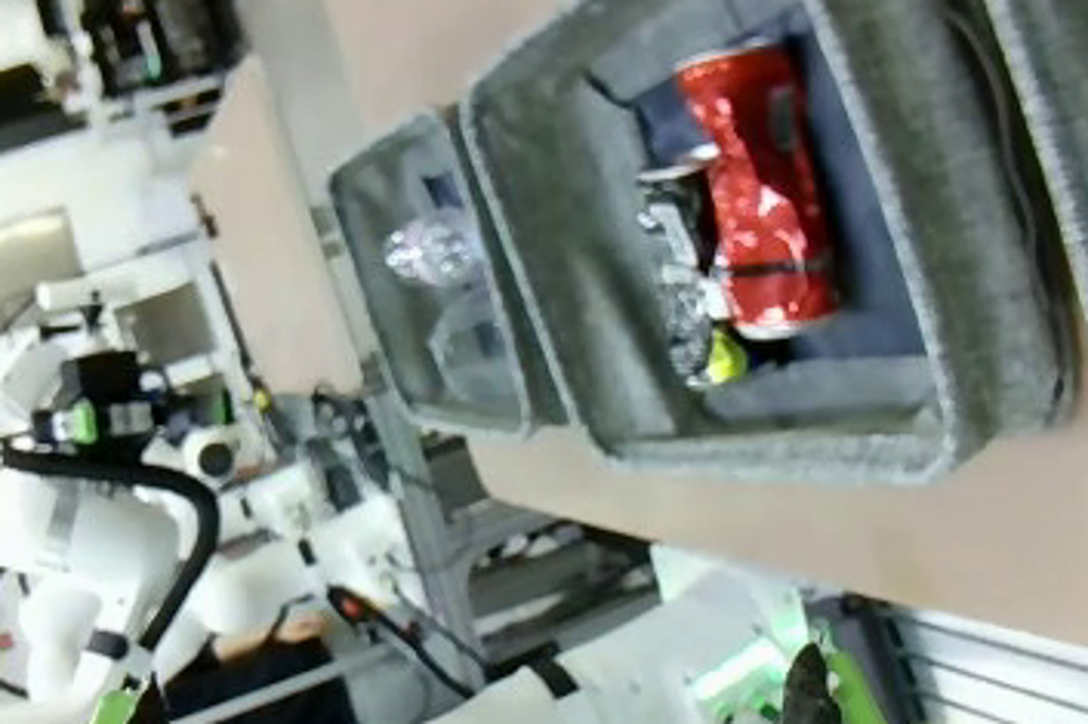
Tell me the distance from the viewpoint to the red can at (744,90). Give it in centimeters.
~45.2 centimeters
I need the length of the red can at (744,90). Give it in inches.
~4.9 inches
